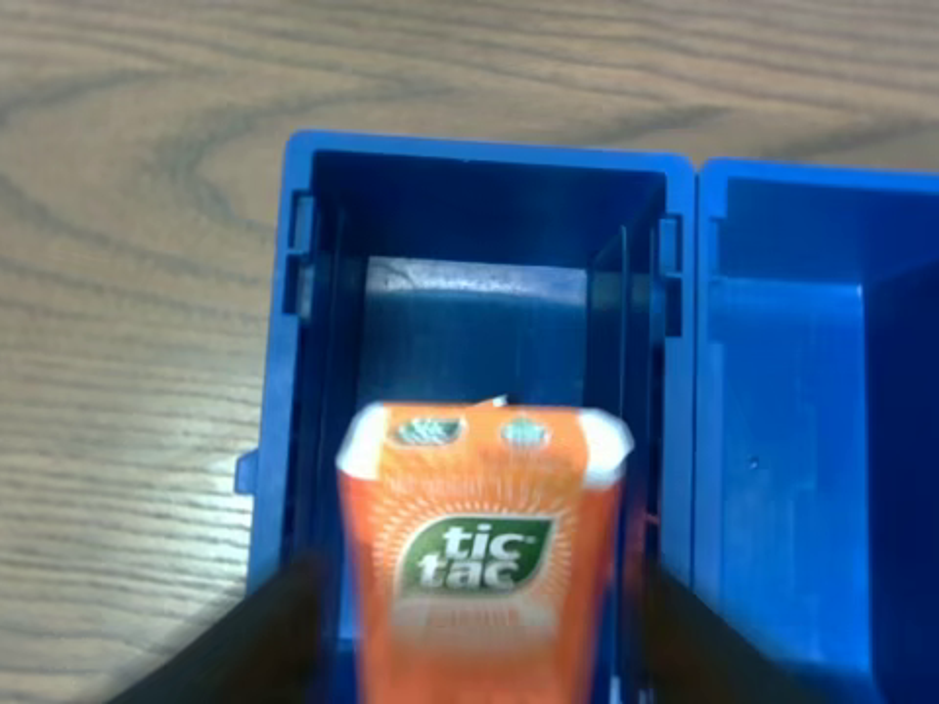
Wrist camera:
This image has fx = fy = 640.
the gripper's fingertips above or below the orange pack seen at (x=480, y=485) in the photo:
Below.
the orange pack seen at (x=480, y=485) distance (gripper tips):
1 in.
